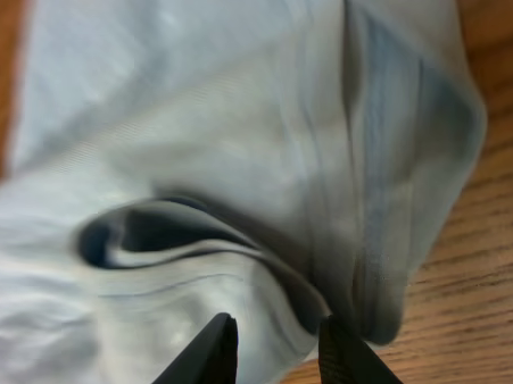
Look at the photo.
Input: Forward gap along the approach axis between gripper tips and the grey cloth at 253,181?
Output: Roughly 0.043 meters ahead of the tips.
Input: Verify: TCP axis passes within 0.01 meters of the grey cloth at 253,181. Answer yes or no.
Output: No.
